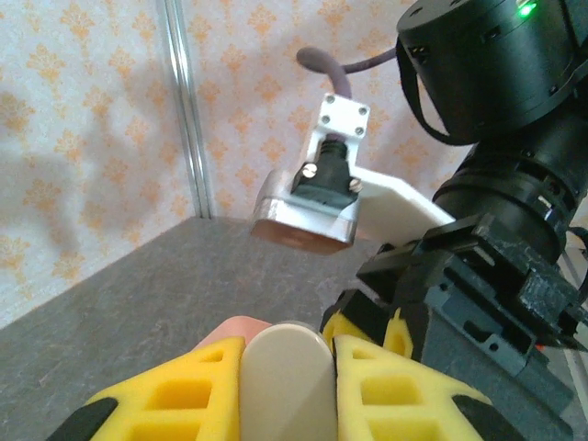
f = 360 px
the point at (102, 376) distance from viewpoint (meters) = 0.419
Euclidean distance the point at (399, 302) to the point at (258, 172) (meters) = 0.705
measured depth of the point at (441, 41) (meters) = 0.142
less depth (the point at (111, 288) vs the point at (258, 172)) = point at (111, 288)
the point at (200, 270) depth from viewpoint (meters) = 0.633
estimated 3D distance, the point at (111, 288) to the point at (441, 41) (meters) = 0.602
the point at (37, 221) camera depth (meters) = 0.552
